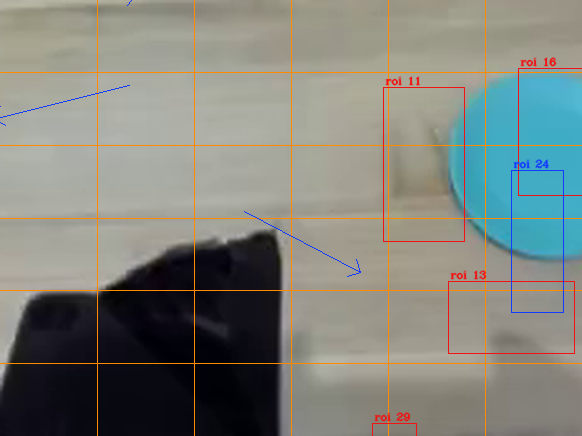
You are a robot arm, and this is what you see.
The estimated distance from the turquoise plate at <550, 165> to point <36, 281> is 310 mm.
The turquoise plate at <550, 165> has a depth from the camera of 540 mm.
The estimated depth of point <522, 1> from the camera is 570 mm.
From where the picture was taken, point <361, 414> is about 517 mm away.
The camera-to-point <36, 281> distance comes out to 540 mm.
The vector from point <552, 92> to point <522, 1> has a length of 64 mm.
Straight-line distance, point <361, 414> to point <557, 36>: 258 mm.
